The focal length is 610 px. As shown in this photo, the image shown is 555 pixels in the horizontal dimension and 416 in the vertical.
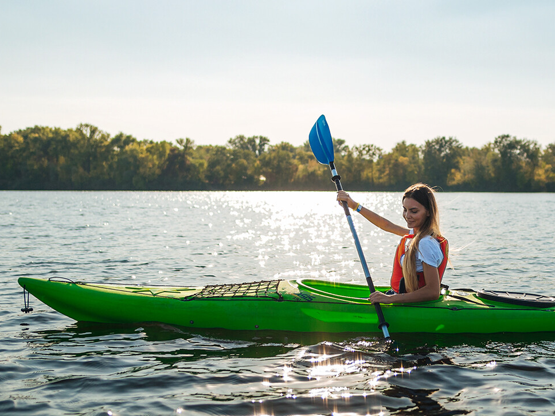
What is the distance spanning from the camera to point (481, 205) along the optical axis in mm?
42163

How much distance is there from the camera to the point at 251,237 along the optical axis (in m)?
18.7

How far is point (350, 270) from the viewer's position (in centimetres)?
1149

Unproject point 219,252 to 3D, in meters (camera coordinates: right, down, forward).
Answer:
(-1.26, 1.01, 14.05)

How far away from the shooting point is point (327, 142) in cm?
706

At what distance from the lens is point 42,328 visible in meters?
6.51

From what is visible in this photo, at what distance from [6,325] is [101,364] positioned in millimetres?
1967

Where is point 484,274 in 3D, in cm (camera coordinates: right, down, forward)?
(363, 117, 1032)

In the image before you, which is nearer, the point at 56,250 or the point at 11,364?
the point at 11,364

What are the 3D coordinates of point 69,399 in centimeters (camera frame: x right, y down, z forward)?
(-136, 128, 434)

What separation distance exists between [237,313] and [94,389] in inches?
67.3

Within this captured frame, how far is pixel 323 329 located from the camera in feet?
19.2

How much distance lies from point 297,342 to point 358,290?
0.93 meters

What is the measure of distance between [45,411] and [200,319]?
83.1 inches

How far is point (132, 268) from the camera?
11423 mm

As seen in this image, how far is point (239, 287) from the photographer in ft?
20.8

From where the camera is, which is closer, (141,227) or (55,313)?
(55,313)

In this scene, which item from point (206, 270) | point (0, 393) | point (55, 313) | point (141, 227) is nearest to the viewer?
point (0, 393)

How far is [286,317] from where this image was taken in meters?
5.85

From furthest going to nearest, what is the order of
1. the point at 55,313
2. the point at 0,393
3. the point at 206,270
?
the point at 206,270
the point at 55,313
the point at 0,393

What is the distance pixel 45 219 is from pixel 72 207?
480 inches

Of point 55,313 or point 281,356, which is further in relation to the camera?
point 55,313

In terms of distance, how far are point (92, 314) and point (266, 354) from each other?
209cm
